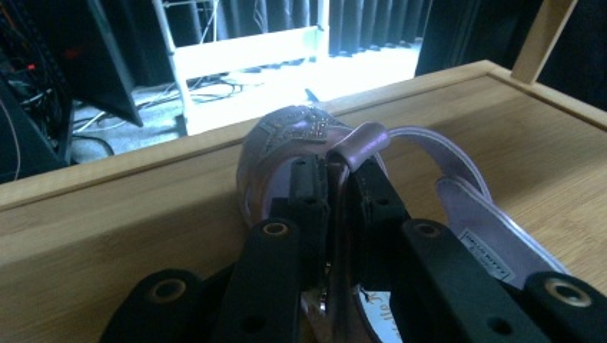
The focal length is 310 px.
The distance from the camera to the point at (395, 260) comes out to 7.6 cm.
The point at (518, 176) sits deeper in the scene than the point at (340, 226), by 10.5 cm.
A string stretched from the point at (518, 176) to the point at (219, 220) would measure 18.8 cm.
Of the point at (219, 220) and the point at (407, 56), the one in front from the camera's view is the point at (219, 220).
